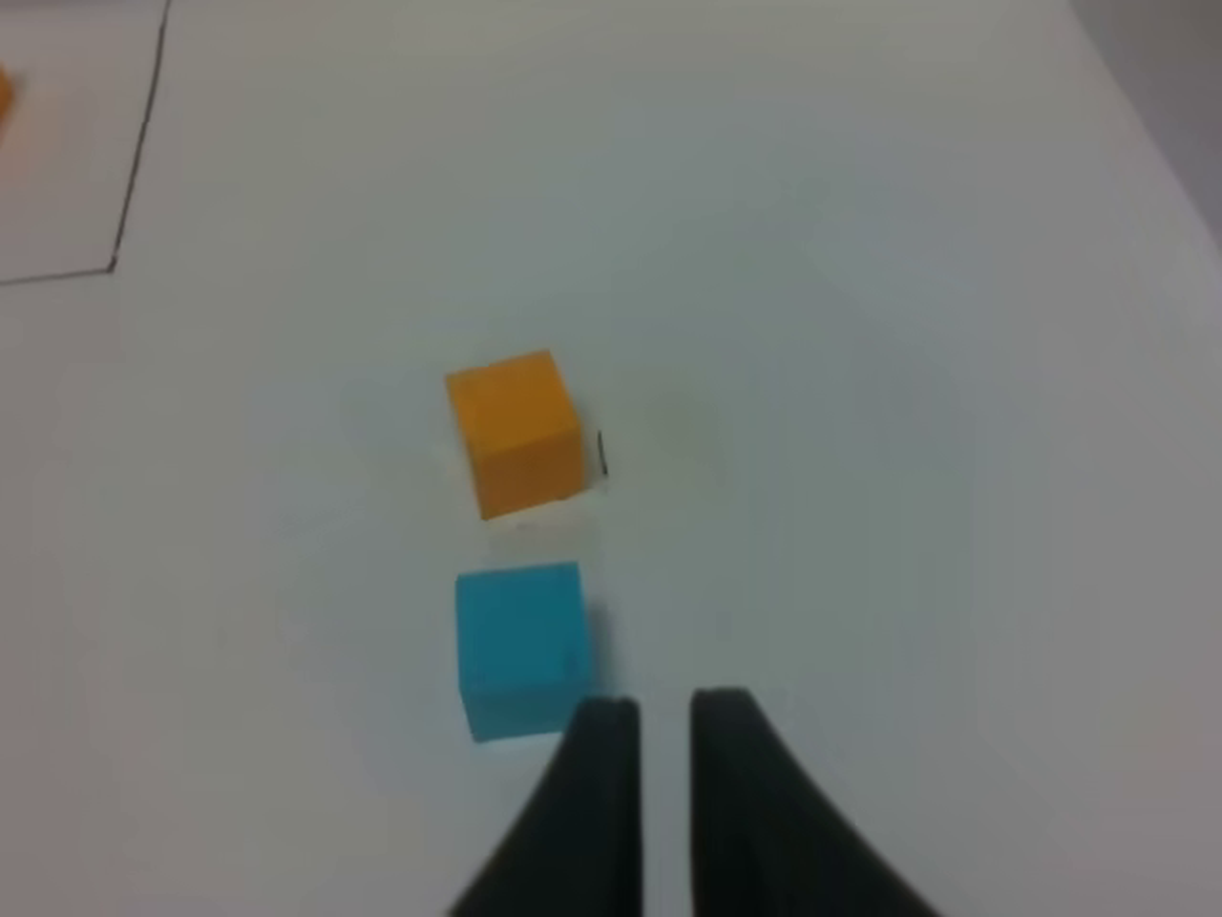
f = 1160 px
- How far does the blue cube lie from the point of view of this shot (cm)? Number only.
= 35.1
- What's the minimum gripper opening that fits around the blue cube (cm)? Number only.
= 4.1
